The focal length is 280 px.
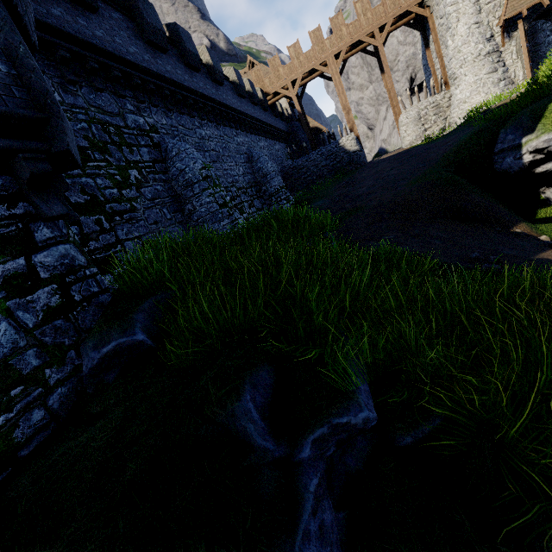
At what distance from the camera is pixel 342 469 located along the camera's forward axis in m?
2.71

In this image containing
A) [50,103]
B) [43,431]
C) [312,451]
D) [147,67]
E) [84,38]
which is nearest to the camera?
[312,451]

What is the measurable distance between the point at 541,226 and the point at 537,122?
370 centimetres

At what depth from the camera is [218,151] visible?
53.3 feet

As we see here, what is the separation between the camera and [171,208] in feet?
35.8

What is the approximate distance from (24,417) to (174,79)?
48.5 ft

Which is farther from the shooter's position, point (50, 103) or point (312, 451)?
point (50, 103)

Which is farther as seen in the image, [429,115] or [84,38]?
[429,115]

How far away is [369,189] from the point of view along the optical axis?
15.1 m

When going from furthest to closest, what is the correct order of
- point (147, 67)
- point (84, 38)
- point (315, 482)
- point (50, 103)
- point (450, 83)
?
point (450, 83), point (147, 67), point (84, 38), point (50, 103), point (315, 482)

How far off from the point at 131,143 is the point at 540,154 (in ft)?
48.5

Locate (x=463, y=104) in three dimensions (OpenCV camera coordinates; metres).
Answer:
(13.98, -12.76, 20.56)

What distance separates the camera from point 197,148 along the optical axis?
14.2m

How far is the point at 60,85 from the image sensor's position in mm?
8102

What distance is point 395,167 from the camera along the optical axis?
1700 cm

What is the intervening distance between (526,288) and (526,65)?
24.7 m

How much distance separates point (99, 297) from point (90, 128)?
23.4 ft

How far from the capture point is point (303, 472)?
221 cm

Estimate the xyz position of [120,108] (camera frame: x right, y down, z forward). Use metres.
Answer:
(-5.66, -6.10, 10.03)

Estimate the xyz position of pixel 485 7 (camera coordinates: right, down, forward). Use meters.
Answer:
(14.01, -17.99, 18.48)

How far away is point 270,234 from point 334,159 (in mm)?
22771

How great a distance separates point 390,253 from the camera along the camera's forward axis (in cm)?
740

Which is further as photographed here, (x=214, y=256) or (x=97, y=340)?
(x=214, y=256)
